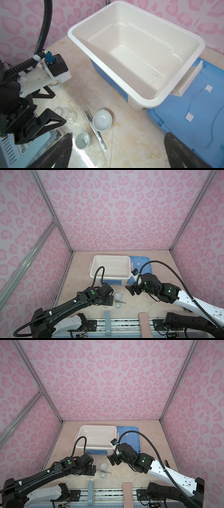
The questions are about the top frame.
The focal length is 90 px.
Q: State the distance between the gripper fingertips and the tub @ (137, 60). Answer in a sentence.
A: The distance from the fingertips to the tub @ (137, 60) is 0.379 meters.
